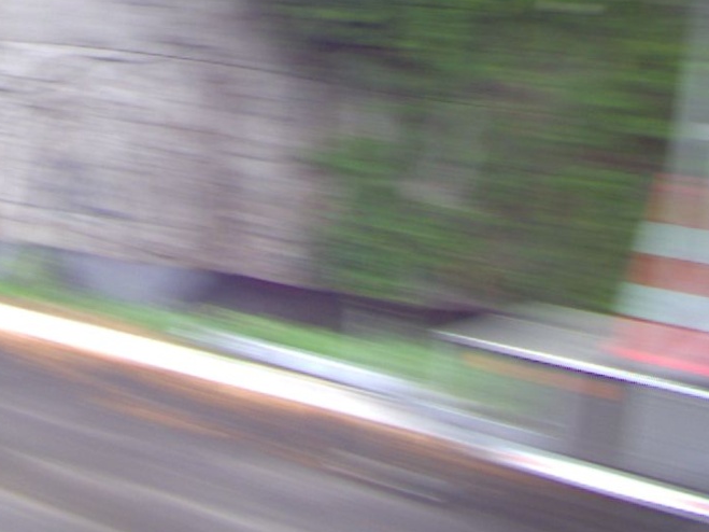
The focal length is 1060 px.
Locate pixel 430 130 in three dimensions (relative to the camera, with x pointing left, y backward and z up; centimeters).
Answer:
(-73, -1071, 127)

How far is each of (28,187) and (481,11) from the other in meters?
4.65

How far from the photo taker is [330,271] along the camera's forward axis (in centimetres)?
1052

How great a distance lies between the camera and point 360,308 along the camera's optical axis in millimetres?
10101

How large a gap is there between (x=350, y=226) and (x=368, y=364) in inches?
129

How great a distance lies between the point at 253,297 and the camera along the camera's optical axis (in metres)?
9.76

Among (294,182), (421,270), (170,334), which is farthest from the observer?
(421,270)

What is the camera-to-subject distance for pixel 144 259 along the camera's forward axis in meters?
9.75

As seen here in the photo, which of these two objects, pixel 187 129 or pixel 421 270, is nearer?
pixel 187 129

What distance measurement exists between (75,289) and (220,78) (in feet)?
7.66

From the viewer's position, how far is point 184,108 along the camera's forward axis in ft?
31.8

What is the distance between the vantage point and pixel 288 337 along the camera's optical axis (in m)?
8.21

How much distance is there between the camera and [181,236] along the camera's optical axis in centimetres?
982

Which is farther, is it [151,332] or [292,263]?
[292,263]

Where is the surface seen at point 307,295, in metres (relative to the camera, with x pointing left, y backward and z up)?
(0.44, -9.88, -0.26)

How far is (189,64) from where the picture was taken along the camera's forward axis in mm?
9668

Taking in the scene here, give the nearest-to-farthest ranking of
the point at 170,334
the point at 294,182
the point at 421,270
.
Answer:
the point at 170,334 → the point at 294,182 → the point at 421,270

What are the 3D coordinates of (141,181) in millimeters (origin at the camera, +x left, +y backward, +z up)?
(1952, -9687, 729)

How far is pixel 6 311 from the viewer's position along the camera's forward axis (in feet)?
25.3

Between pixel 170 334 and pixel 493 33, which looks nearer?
pixel 170 334

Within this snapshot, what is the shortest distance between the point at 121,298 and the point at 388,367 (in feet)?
9.00

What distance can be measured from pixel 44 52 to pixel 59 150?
0.93m

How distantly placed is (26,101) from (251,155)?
2.22 m
